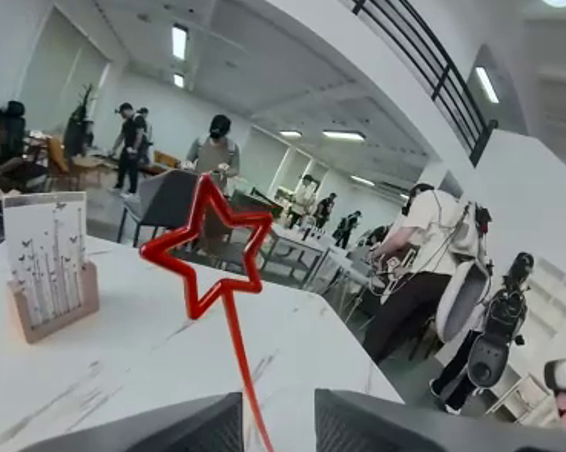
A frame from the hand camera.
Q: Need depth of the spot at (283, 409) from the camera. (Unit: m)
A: 0.22
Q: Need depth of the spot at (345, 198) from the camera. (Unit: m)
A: 5.27
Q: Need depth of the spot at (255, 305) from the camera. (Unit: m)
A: 0.42
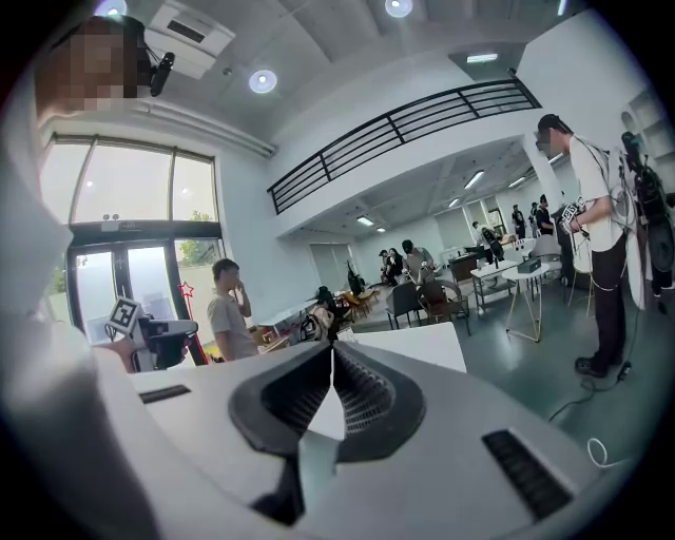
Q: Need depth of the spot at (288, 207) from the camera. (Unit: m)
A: 3.55
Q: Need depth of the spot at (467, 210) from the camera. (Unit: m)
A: 4.45
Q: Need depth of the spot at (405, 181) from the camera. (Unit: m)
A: 3.08
